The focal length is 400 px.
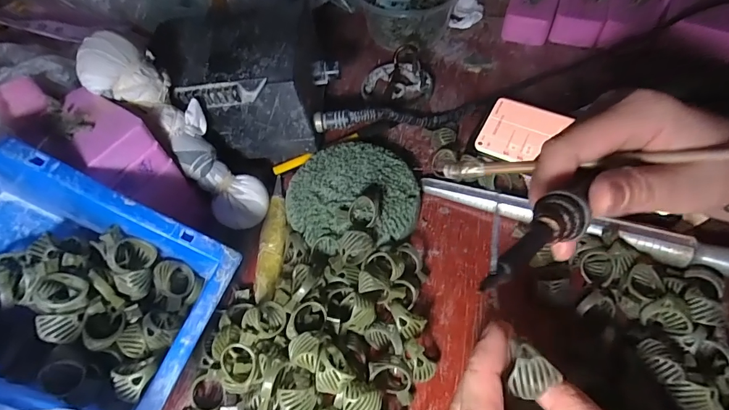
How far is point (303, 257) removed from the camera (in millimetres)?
296

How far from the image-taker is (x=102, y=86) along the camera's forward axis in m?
0.26

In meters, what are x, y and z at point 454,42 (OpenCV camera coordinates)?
(0.100, -0.183, 0.455)

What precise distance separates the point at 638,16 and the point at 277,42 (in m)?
0.36

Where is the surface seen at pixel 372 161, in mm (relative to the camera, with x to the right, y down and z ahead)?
(6, -36, 333)

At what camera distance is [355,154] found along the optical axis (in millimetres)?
337

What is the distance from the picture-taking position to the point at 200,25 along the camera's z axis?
358 mm

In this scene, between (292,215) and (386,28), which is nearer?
(292,215)

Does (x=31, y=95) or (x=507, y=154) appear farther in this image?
(x=507, y=154)

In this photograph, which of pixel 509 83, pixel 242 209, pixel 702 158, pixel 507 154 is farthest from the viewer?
pixel 509 83

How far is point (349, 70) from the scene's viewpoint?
43.2 centimetres

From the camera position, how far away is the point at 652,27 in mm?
407

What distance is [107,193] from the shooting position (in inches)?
8.92

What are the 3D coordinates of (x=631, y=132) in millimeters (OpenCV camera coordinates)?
(127, -35, 196)

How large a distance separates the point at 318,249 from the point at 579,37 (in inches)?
13.96

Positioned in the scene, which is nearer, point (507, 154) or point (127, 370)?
point (127, 370)

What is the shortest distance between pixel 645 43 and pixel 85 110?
19.21 inches

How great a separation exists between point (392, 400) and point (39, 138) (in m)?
0.27

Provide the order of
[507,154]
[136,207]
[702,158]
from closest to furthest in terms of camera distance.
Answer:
[702,158] < [136,207] < [507,154]

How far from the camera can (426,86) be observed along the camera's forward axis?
15.72 inches

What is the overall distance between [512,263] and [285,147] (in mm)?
205

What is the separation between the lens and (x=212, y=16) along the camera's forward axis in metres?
0.36
